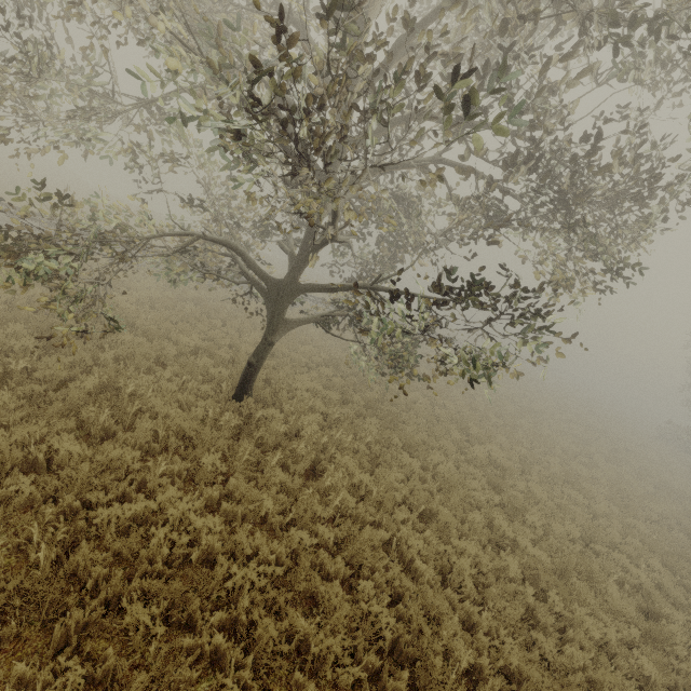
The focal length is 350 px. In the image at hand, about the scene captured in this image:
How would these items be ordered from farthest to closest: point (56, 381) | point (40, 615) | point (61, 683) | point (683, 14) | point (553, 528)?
point (553, 528) > point (56, 381) > point (683, 14) > point (40, 615) > point (61, 683)

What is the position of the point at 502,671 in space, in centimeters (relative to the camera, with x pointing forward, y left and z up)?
(570, -259, -537)

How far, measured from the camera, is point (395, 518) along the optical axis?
26.2 feet

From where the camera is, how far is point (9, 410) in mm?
6336

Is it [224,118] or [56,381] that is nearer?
[224,118]

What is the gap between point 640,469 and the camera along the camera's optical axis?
803 inches

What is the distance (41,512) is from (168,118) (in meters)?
5.73

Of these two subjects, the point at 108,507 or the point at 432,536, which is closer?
the point at 108,507

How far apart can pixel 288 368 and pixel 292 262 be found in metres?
4.90

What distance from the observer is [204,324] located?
13641 mm

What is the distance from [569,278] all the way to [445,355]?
3.50 metres

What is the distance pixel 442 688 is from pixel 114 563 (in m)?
4.84

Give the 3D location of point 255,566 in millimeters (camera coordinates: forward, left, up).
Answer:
(5000, 1305, -3195)

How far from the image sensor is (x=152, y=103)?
8.83m

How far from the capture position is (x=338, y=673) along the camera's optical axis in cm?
449

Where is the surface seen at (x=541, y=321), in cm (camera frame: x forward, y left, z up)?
(584, -331, 41)

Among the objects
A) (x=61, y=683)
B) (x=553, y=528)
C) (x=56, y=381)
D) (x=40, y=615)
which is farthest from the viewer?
(x=553, y=528)

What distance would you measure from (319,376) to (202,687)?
1038cm

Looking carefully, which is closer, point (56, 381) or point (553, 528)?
point (56, 381)

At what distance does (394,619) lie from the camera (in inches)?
203

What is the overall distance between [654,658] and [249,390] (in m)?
10.3

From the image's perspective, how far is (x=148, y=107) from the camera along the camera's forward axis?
8891 mm

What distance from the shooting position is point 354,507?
7.62m
